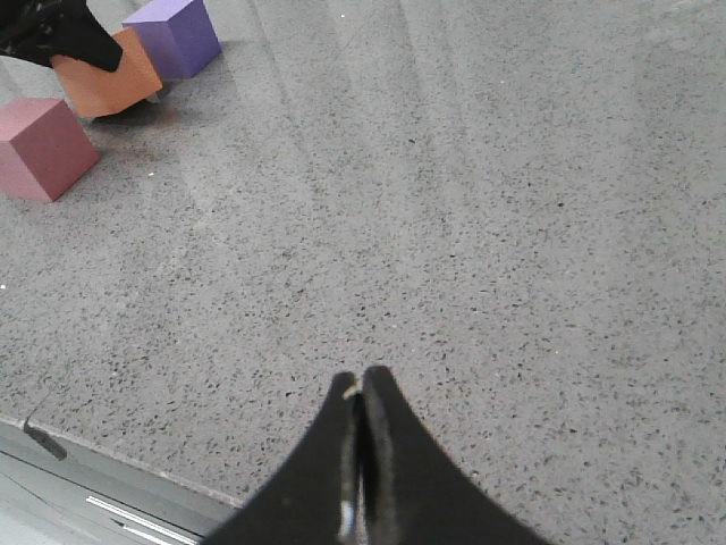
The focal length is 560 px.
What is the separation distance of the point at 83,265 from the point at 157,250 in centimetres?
5.4

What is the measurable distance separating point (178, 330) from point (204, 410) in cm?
6.1

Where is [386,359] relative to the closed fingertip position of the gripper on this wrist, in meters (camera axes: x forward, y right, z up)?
(0.163, 0.011, -0.018)

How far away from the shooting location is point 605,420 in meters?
0.235

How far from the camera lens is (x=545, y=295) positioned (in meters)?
0.288

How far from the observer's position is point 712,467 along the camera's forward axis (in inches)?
8.41

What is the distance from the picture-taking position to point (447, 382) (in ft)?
0.864

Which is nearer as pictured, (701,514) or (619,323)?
(701,514)

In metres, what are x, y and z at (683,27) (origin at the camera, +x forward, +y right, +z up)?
(0.448, 0.258, 0.184)

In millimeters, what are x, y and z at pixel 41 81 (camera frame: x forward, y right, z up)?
(656, -370, 207)

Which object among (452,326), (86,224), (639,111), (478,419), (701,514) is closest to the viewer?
(701,514)

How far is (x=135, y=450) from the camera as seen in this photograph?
0.897ft

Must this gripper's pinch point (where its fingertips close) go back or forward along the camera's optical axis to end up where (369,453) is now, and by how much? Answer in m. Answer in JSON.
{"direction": "back", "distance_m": 0.024}

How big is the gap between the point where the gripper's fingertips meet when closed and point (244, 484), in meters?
0.158

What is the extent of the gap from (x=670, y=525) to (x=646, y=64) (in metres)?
0.341

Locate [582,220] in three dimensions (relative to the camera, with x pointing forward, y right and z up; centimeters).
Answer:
(31.9, 12.7, 2.2)

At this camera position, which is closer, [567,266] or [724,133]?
[567,266]

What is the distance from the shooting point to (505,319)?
0.924 ft

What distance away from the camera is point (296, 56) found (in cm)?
56.1

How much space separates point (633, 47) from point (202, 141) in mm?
357

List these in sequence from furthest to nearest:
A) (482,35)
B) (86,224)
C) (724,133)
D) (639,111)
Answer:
(482,35) → (86,224) → (639,111) → (724,133)

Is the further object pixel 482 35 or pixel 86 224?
pixel 482 35

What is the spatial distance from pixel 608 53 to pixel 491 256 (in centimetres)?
23.7

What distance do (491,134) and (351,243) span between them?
5.37 inches

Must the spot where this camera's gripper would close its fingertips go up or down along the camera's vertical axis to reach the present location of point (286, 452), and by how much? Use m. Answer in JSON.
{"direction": "down", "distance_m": 0.056}

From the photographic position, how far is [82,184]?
0.466 m

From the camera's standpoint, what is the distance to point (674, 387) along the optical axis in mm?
239
